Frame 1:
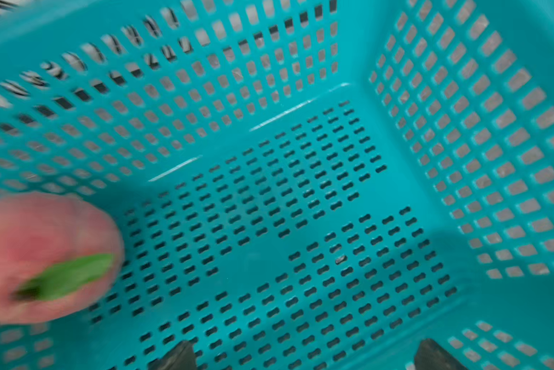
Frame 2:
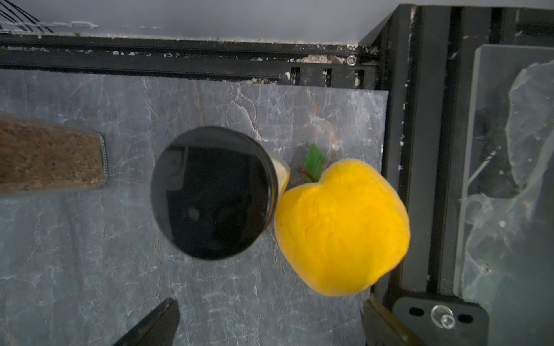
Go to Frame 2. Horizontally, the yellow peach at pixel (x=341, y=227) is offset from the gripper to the right.
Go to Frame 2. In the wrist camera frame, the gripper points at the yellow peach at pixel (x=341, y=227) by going up.
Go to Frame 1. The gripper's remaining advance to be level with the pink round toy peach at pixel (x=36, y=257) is 1.8 in.
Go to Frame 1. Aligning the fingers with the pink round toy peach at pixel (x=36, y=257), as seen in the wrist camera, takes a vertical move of 0.3 in up.
